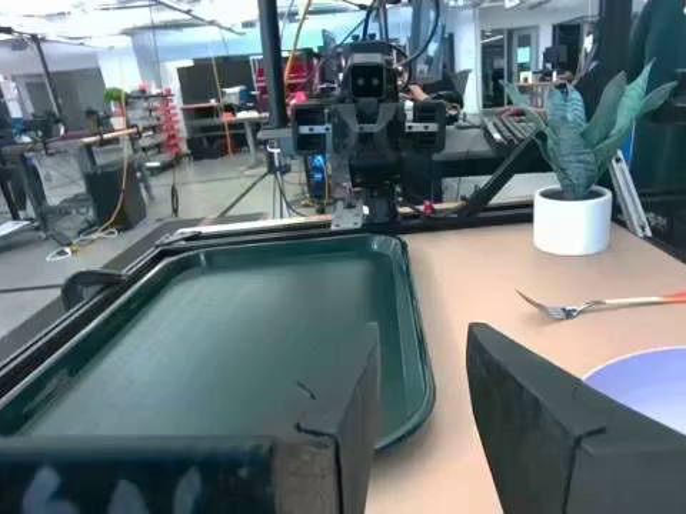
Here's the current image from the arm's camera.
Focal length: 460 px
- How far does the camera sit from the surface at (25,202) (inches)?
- Looks like 195.6 inches.
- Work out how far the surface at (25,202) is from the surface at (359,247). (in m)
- Around 5.348 meters, point to point.
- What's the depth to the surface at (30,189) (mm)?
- Roughly 4782 millimeters from the viewpoint.
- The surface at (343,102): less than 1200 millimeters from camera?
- yes
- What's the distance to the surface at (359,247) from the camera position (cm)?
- Roughly 75.6 centimeters from the viewpoint.
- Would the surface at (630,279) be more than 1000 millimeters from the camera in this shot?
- no
